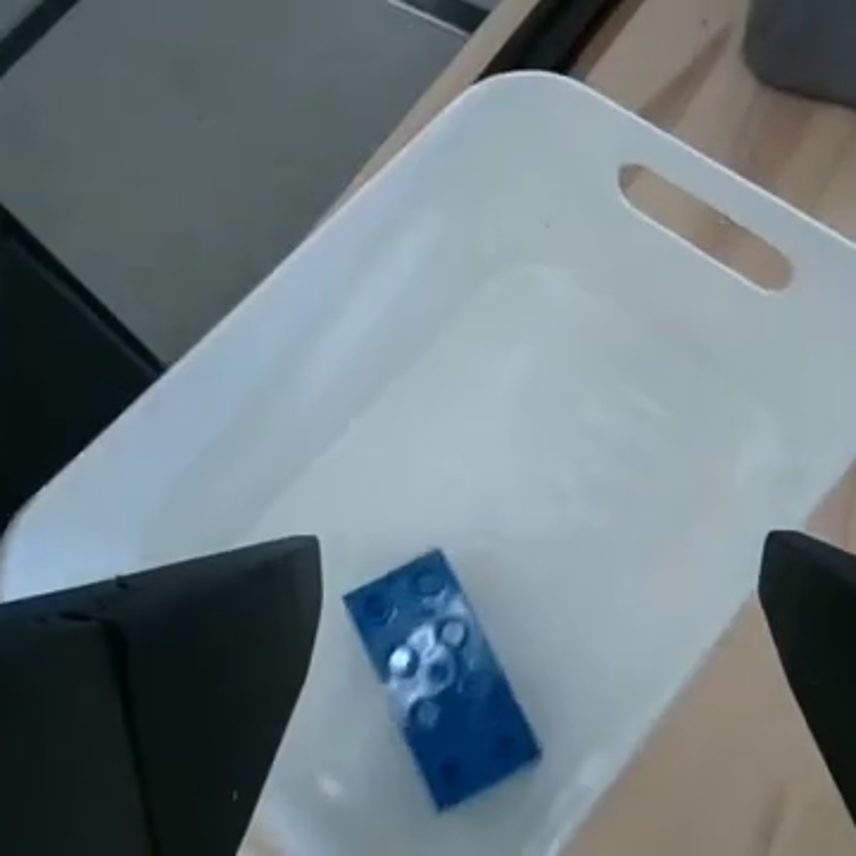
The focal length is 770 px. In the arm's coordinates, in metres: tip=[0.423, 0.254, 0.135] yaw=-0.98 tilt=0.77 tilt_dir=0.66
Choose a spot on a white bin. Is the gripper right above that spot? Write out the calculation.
White bin: at (845, 262)
Where the gripper would land: (538, 678)
Error right in the image ≈ 0.077 m
Error up in the image ≈ 0.087 m
Image right, in the arm's axes = (cos(yaw), sin(yaw)) = (cos(-0.98), sin(-0.98)) = (0.557, -0.830)
Image up, in the arm's axes = (-sin(yaw), cos(yaw)) = (0.830, 0.557)
Move = error right × image right + error up × image up = 0.077 × (0.557, -0.830) + 0.087 × (0.830, 0.557) = (0.115, -0.015) m
New position = tip + move = (0.423, 0.254) + (0.115, -0.015) = (0.538, 0.239) m
Length of the move = √(0.115² + (-0.015)²) = 0.116 m
Lined up (within 0.02 m)? 0.116 ≥ 0.02, so no
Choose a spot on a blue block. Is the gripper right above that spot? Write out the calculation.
Blue block: at (443, 678)
Where the gripper would land: (538, 678)
Error right in the image ≈ -0.027 m
Error up in the image ≈ -0.001 m
Image right, in the arm's axes = (cos(yaw), sin(yaw)) = (cos(-0.98), sin(-0.98)) = (0.557, -0.830)
Image up, in the arm's axes = (-sin(yaw), cos(yaw)) = (0.830, 0.557)
Move = error right × image right + error up × image up = -0.027 × (0.557, -0.830) + (-0.001) × (0.830, 0.557) = (-0.016, 0.022) m
New position = tip + move = (0.423, 0.254) + (-0.016, 0.022) = (0.407, 0.276) m
Length of the move = √((-0.016)² + 0.022²) = 0.027 m
Lined up (within 0.02 m)? 0.027 ≥ 0.02, so no
